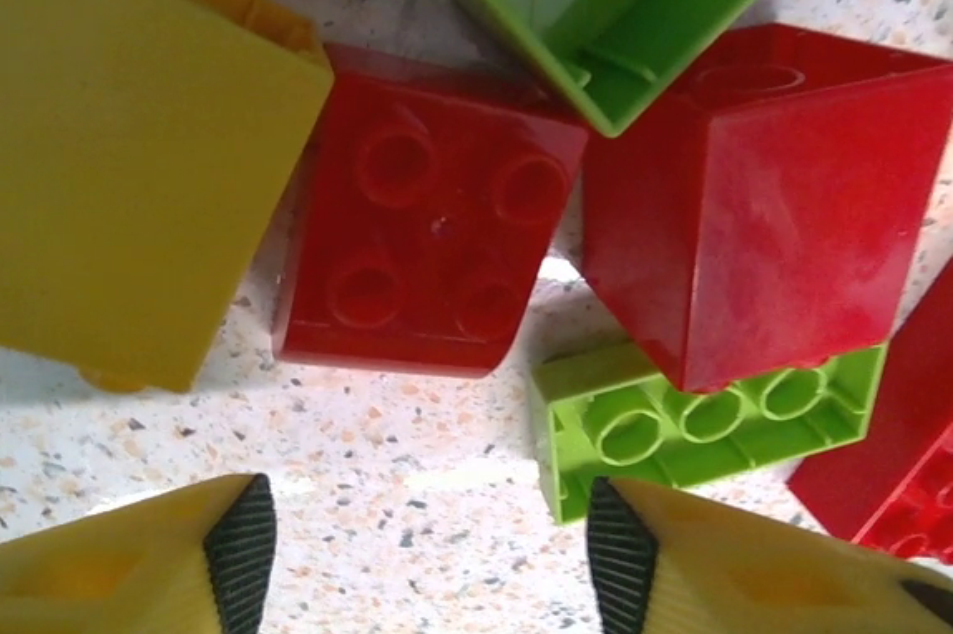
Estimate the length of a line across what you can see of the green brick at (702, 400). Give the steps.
True span ≈ 6.7 cm
Edges: (537, 447), (886, 348)
Span in the image = √((886 - 537)² + (447 - 348)²) = 363 px
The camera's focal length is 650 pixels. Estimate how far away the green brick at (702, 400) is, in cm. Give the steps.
Depth = focal length · true span / span in the image = 650 · 6.7 / 363 = 12.0 cm
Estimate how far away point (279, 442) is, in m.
0.116
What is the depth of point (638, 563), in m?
0.073
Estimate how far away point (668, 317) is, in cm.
8.4
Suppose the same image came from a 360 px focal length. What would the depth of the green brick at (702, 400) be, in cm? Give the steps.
Depth = focal length · true span / span in the image = 360 · 6.7 / 363 = 6.6 cm
